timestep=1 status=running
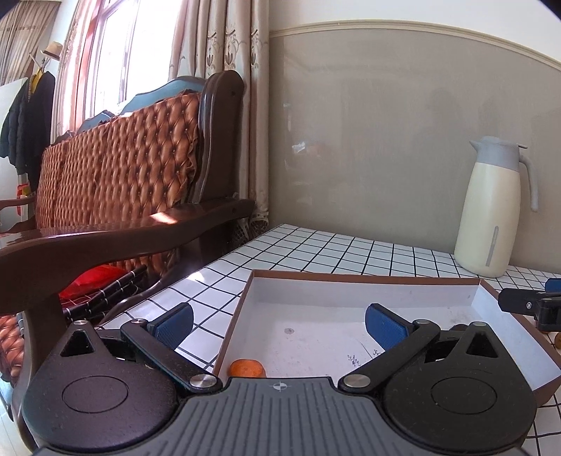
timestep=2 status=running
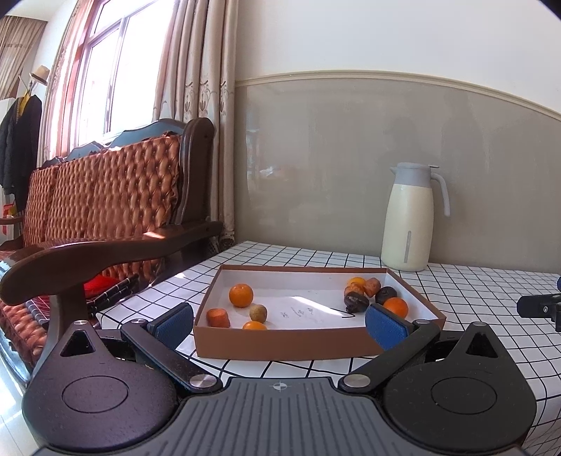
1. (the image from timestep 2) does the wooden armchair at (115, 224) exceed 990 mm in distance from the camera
No.
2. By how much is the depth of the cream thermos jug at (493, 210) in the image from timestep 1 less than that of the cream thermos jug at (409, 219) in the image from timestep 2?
218 mm.
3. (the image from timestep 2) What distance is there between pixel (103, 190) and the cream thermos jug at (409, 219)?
Roughly 1032 mm.
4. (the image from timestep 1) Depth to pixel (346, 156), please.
Roughly 602 mm.
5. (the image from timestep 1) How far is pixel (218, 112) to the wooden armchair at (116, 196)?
Roughly 402 mm.
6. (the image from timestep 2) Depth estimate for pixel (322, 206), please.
Roughly 791 mm.
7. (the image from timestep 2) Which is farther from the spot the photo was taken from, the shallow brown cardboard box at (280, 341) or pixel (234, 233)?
Pixel (234, 233).
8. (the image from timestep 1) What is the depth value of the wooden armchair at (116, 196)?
Roughly 668 mm.
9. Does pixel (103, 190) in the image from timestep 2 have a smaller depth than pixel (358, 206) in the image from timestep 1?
No.
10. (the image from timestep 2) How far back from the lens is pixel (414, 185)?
Roughly 571 mm.
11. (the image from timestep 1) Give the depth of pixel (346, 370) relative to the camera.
Roughly 220 mm.
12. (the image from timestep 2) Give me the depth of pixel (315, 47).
Roughly 694 mm.
